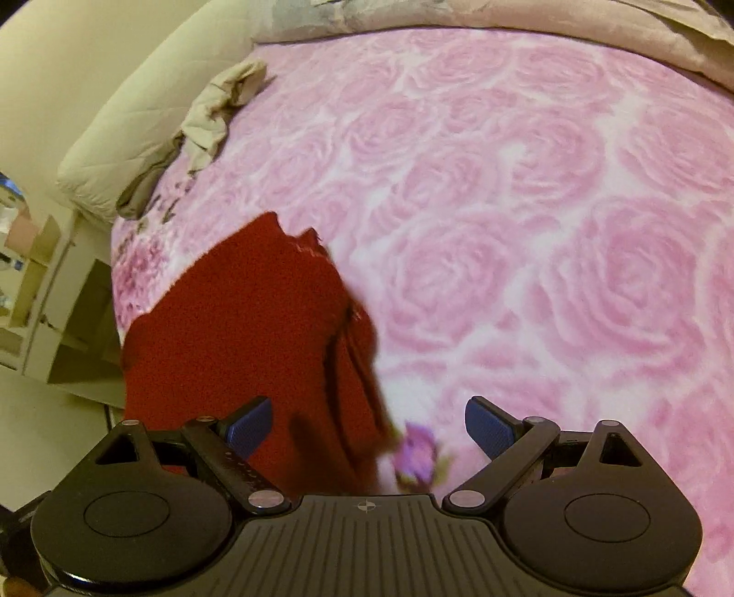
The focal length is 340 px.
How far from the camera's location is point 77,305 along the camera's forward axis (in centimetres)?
111.0

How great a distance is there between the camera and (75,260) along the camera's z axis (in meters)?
0.792

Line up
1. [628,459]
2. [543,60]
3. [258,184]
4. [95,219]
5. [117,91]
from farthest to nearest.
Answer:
[95,219] → [117,91] → [258,184] → [543,60] → [628,459]

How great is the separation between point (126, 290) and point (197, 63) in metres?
0.832

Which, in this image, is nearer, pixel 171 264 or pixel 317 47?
pixel 171 264

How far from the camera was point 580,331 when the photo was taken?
178 millimetres

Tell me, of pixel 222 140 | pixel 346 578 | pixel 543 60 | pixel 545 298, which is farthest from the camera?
pixel 222 140

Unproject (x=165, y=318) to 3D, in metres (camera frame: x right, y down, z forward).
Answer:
(-0.171, 0.001, 0.259)

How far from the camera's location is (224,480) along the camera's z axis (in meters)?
0.063

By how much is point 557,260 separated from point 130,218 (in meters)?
0.907

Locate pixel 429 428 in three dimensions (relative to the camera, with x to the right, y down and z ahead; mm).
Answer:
(40, 69, 202)

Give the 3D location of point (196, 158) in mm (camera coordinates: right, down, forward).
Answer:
(-337, -315, 571)

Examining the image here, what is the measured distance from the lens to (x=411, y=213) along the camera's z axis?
0.281 metres

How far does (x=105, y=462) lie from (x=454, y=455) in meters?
0.179

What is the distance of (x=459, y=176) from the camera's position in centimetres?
27.1

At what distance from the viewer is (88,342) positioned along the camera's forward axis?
119.9 centimetres

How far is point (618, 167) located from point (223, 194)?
501 millimetres

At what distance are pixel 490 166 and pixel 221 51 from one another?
3.638ft

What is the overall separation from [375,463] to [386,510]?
164mm

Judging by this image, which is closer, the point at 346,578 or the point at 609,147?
the point at 346,578

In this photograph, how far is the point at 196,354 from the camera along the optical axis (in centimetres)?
23.1

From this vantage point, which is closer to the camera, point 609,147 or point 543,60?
point 609,147

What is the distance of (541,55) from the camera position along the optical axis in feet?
0.901
